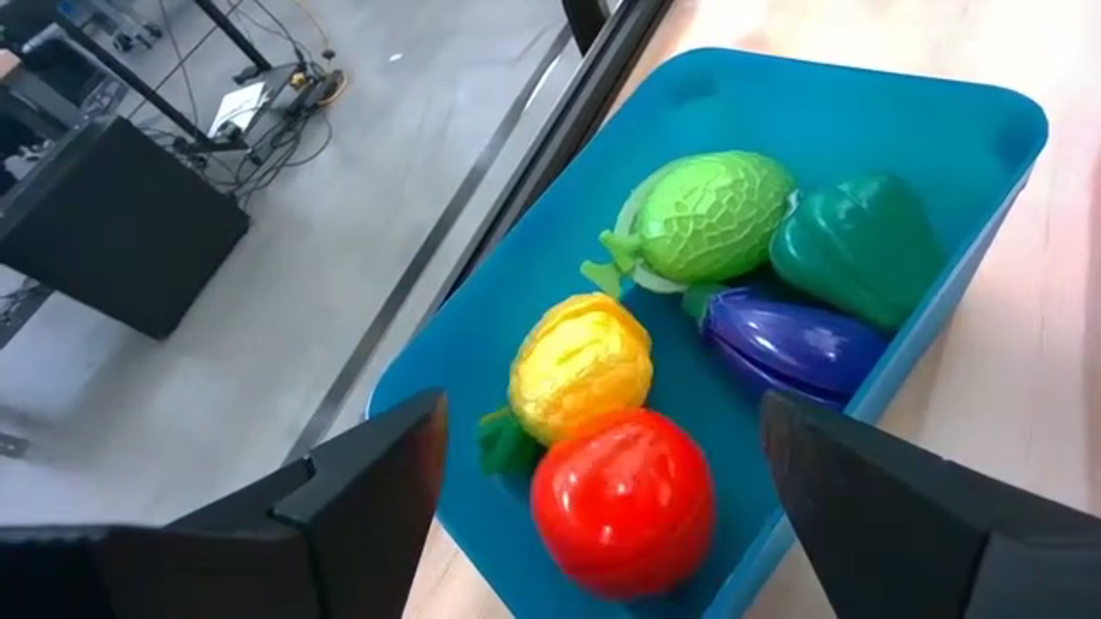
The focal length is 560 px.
Someone told to hand over the right one of the purple eggplant and the teal tupperware, as seen in this photo, gives the purple eggplant. Was that wrong? Yes
Copying the photo's arrangement of the teal tupperware and the green lettuce onto a shelf, which side would the teal tupperware occupy, right or left? Right
Turn the image a quarter turn counterclockwise. Which of the teal tupperware or the purple eggplant would then be further left? The teal tupperware
Turn the image a quarter turn counterclockwise. Which of the purple eggplant or the red tomato @ (x=623, y=501) would then be further left? The purple eggplant
When a scanner sweeps this picture from top to bottom, does it reach the red tomato @ (x=623, y=501) earlier than the green lettuce? No
Drag the purple eggplant horizontally toward the nearest side edge of the frame. Which of its sides is at the back, right or left? Left
